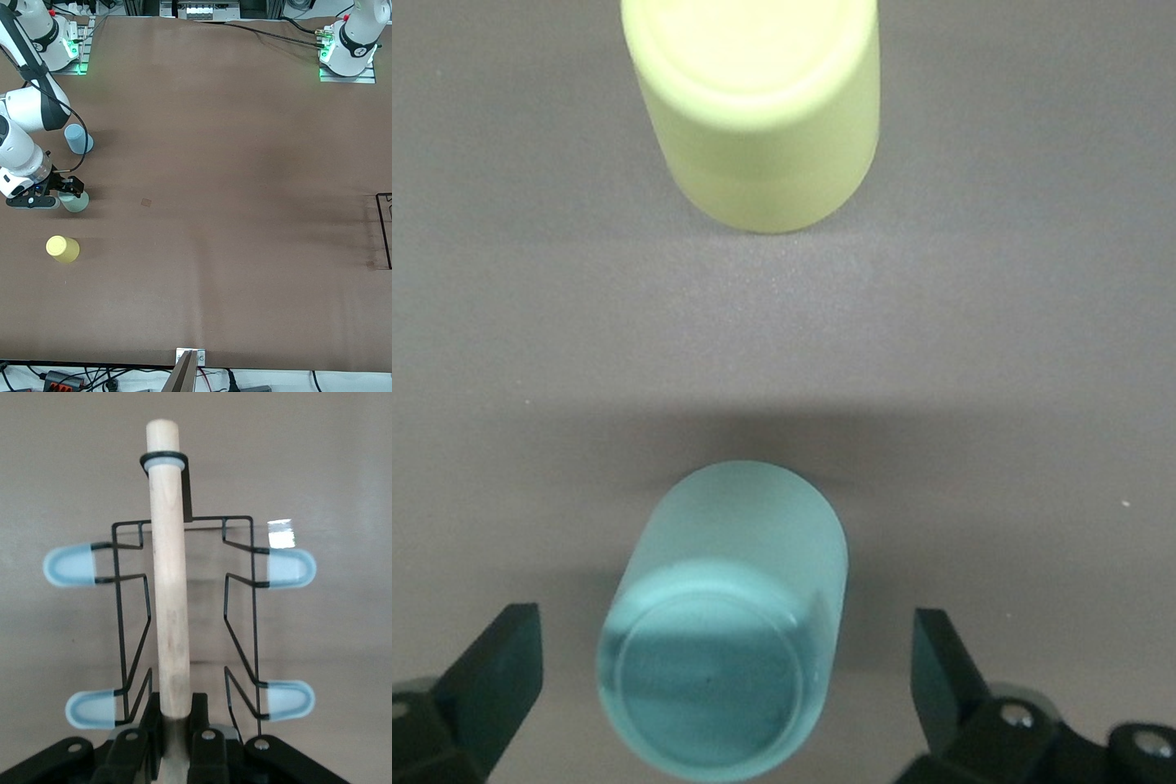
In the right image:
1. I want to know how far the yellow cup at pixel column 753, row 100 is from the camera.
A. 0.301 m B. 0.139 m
B
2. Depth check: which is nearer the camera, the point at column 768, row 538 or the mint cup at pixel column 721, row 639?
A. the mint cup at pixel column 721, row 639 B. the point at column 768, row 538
A
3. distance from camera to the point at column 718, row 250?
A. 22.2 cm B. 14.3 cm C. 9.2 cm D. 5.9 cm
A
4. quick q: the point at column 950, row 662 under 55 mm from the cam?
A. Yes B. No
B
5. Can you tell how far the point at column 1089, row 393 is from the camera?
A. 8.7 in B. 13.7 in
A
